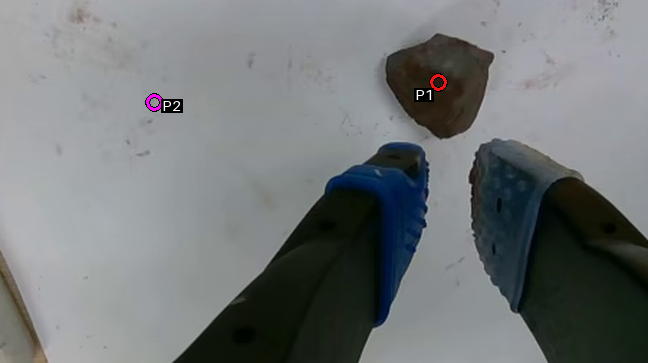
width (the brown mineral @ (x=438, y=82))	2.6 centimeters.
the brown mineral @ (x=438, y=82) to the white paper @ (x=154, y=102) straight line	7.5 centimeters.
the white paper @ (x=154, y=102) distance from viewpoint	14.6 centimeters.
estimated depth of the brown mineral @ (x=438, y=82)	12.9 centimeters.
